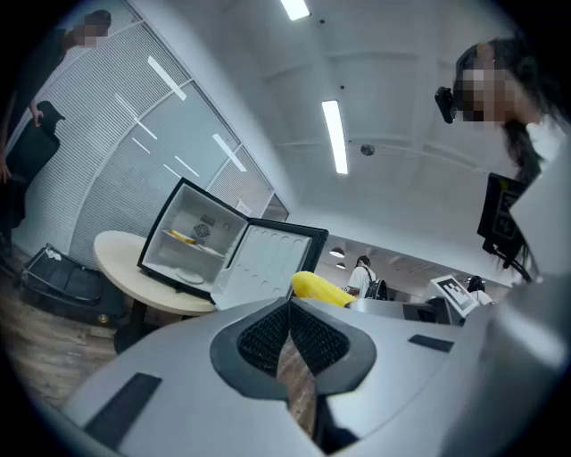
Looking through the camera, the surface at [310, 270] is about 378 mm away.
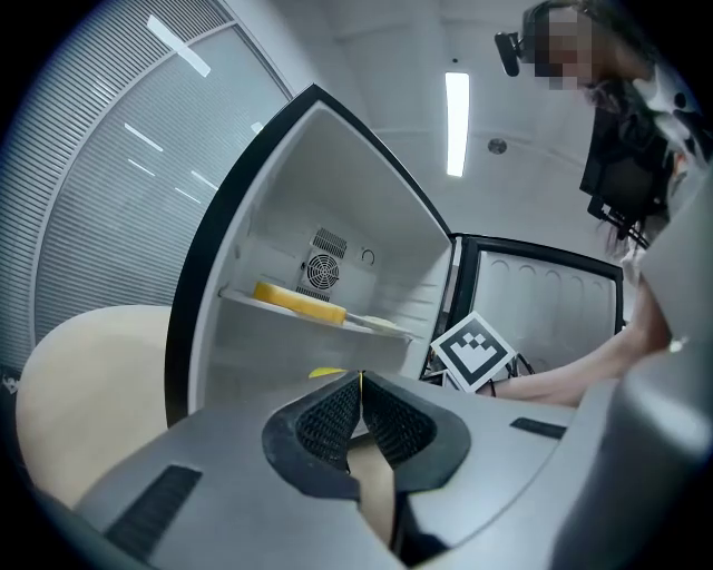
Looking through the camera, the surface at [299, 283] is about 345 mm away.
